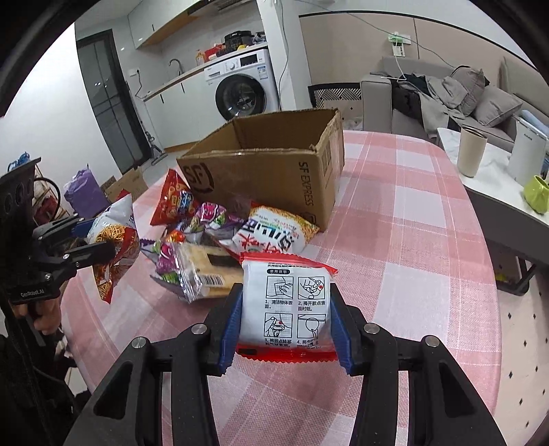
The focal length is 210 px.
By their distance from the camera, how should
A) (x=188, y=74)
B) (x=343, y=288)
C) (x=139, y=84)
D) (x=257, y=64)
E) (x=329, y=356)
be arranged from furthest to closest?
(x=139, y=84) > (x=188, y=74) > (x=257, y=64) > (x=343, y=288) > (x=329, y=356)

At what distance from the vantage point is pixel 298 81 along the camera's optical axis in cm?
134.2

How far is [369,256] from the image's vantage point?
20.0 centimetres

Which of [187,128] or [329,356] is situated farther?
[187,128]

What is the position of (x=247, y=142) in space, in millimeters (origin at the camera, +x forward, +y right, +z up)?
(353, -67, 171)

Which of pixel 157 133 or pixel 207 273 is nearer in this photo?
pixel 207 273

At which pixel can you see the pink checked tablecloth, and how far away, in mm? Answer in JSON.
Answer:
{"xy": [411, 257], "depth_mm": 186}

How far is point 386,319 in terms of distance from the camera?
152mm

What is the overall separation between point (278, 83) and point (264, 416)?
172.4cm

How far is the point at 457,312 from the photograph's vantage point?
13.3 centimetres

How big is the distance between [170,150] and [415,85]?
2.747m

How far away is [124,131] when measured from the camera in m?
1.727

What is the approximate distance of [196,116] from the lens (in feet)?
5.847

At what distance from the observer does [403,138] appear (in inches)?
15.50

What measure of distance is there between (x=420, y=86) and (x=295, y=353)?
156.4 centimetres

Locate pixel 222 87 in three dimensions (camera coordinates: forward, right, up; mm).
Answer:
(1355, -505, 1218)

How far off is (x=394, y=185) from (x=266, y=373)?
286mm

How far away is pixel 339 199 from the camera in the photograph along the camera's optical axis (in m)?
0.269

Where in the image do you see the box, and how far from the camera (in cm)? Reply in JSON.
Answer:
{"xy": [274, 171], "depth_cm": 19.5}

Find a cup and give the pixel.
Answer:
(472, 151)
